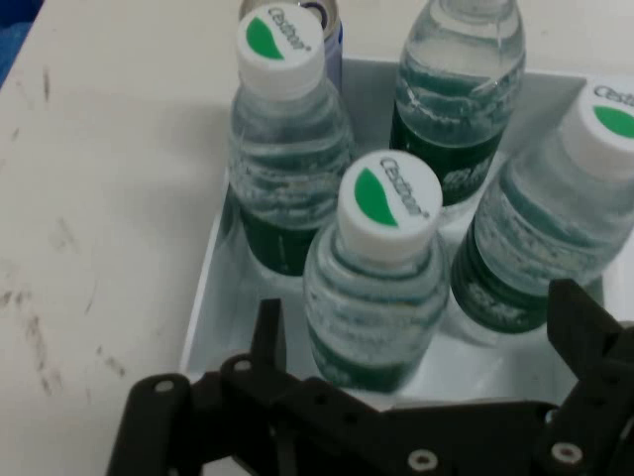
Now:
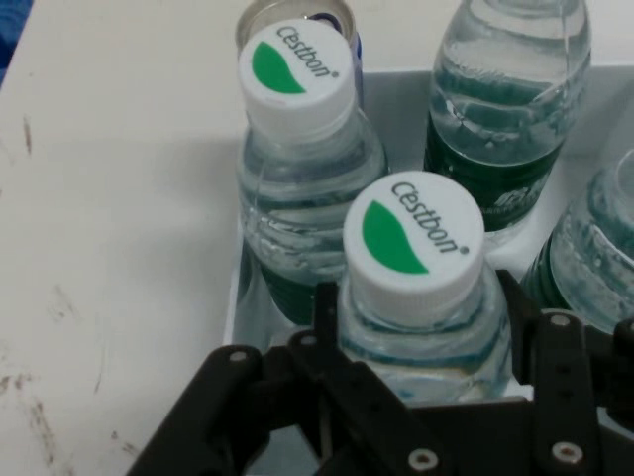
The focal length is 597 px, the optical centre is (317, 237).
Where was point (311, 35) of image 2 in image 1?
[293, 16]
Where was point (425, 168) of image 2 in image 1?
[390, 145]
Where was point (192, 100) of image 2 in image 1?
[196, 70]
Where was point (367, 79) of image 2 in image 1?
[346, 64]
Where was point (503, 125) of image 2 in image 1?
[449, 111]
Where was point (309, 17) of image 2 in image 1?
[301, 4]
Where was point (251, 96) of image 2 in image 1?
[243, 58]
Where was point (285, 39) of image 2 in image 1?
[274, 17]
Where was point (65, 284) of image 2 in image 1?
[68, 218]
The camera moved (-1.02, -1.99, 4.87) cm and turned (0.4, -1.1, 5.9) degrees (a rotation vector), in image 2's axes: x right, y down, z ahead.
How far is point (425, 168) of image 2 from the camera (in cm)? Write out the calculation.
In image 1: (390, 145)
Lens distortion: small
With the camera's turn undone = (390, 145) rotated by (-0.4, 1.1, -5.9) degrees = (392, 141)
Parallax in x = 392 - 425 = -33 px
Pixels from centre = 392 - 317 = 75 px
Depth = (focal length × move right - pixels from centre × move ahead) / parallax = (597 × (-1.02) - 75 × 4.87) / (-33) = (-608.94 - 365.25) / (-33) = -974.19 / (-33) = 29.5 cm
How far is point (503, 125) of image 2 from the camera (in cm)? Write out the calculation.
In image 1: (449, 111)
Lens distortion: small
With the camera's turn undone = (449, 111) rotated by (-0.4, 1.1, -5.9) degrees = (447, 101)
Parallax in x = 447 - 503 = -56 px
Pixels from centre = 447 - 317 = 130 px
Depth = (focal length × move right - pixels from centre × move ahead) / parallax = (597 × (-1.02) - 130 × 4.87) / (-56) = (-608.94 - 633.1) / (-56) = -1242.04 / (-56) = 22.2 cm
